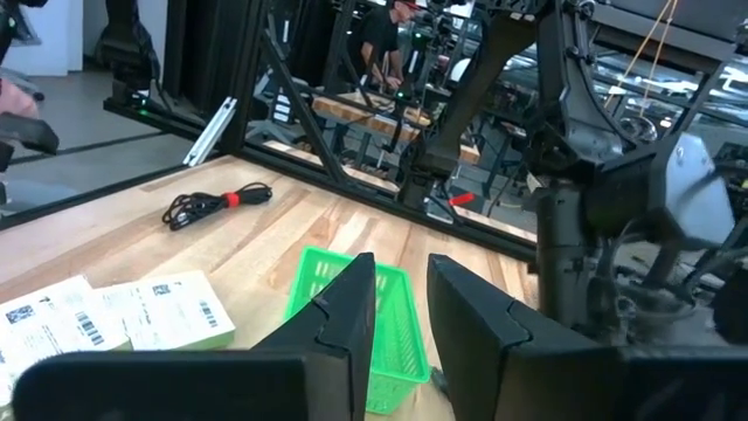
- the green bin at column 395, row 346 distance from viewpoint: 346 mm
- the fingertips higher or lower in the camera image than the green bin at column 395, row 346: higher
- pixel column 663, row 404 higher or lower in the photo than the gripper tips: lower
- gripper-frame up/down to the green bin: 185 mm down
